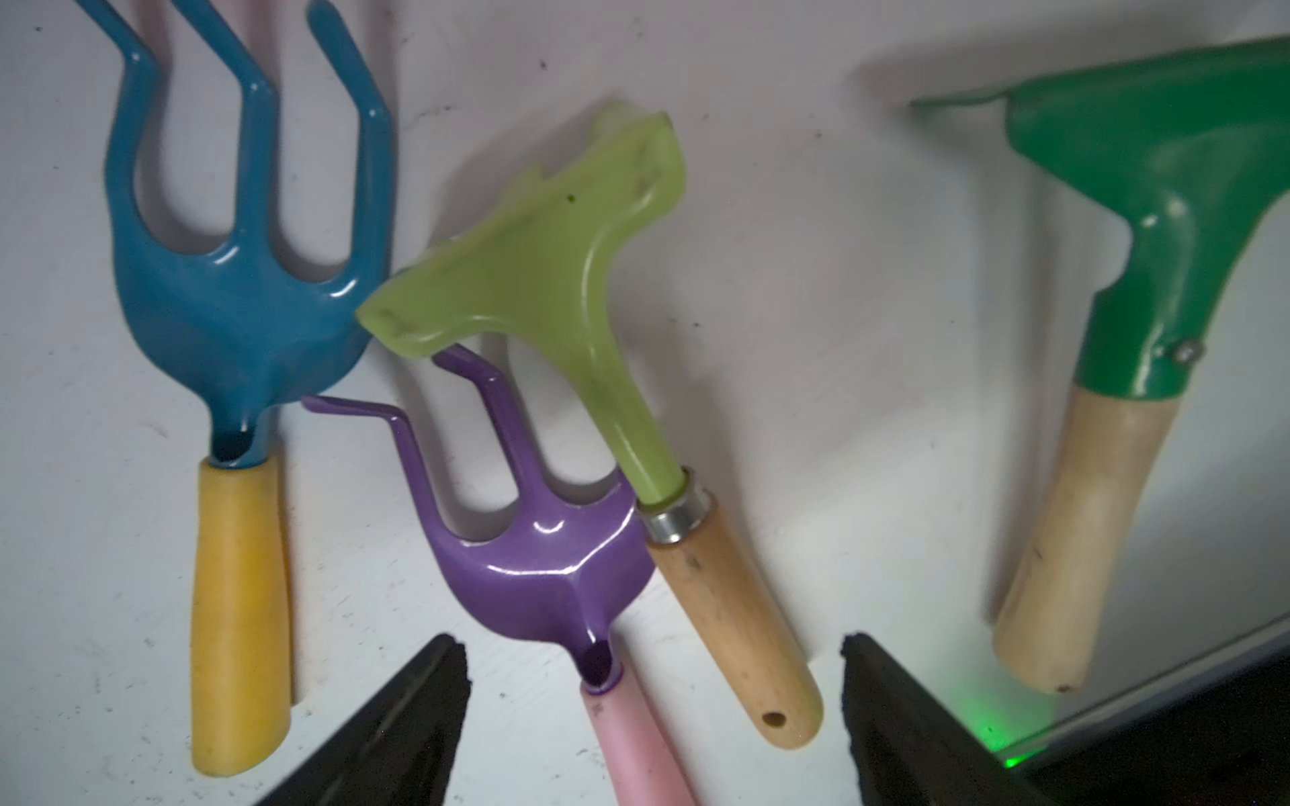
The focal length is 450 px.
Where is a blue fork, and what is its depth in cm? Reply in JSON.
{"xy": [257, 337], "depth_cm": 12.6}
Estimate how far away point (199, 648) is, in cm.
13.6
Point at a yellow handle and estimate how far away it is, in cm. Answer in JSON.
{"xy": [239, 583], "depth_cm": 13.3}
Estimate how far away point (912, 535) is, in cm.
13.7
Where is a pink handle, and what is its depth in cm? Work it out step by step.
Location: (642, 765)
Edge pixels: (604, 758), (661, 731)
Apparent span = sqrt((661 - 604)**2 + (758 - 731)**2) = 63 px
True span ~ 2.0 cm
Distance = focal length * true span / apparent span = 450 * 2.0 / 63 = 14.3 cm
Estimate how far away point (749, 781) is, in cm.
16.3
